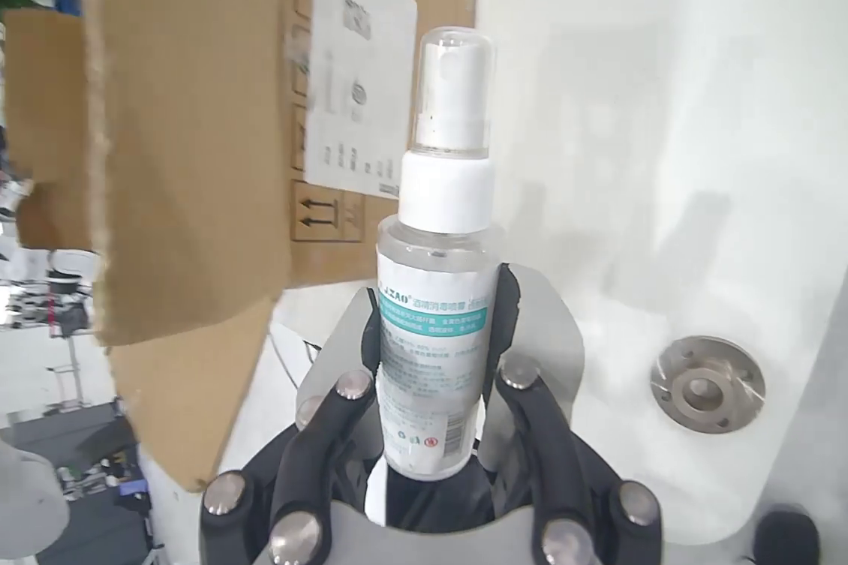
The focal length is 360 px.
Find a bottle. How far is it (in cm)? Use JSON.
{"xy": [438, 259], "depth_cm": 9.7}
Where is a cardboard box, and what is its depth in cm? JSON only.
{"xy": [191, 177], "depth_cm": 13.5}
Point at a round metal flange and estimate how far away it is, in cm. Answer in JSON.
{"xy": [705, 383], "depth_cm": 18.7}
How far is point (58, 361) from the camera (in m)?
3.631
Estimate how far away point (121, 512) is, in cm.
370.1
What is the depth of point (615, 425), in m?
0.241
